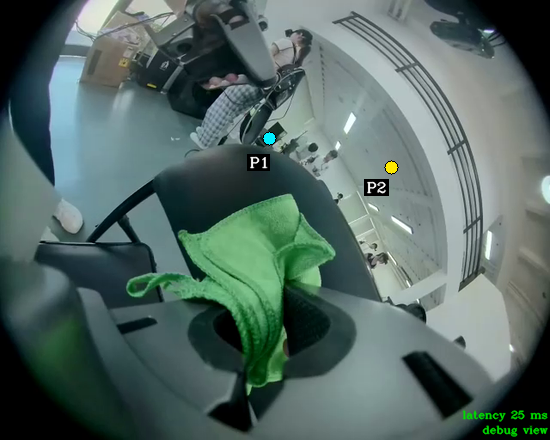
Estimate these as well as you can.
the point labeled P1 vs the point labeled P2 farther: point labeled P1
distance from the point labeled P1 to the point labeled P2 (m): 3.2
